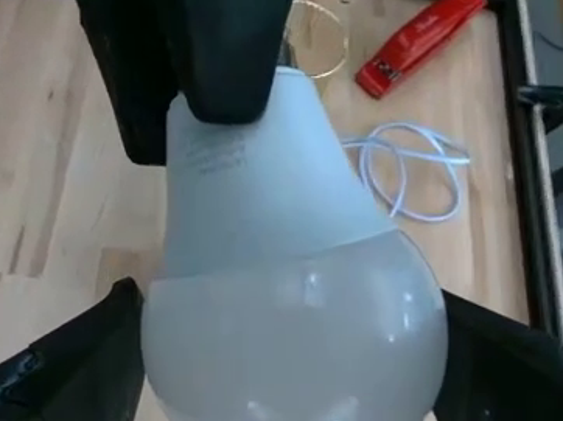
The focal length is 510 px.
The Euclidean distance from the gripper fingertips to the lightbulb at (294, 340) is 27 mm.
